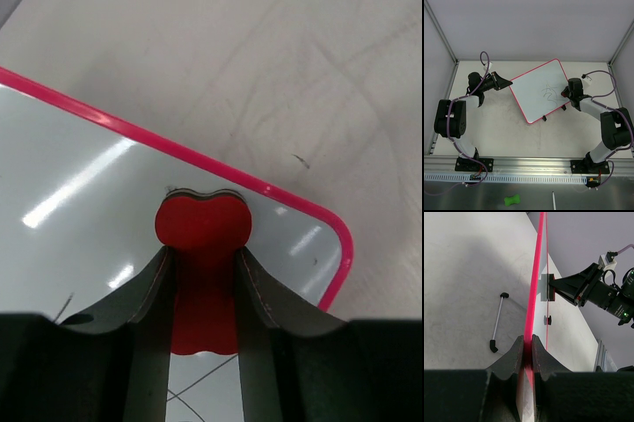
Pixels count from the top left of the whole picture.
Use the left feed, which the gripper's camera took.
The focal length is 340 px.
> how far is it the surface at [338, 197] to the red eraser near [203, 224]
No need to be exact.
10 cm
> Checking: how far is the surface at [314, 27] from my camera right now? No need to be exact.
21 cm
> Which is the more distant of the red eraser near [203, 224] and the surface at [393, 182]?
The surface at [393, 182]
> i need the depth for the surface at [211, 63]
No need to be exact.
24 cm
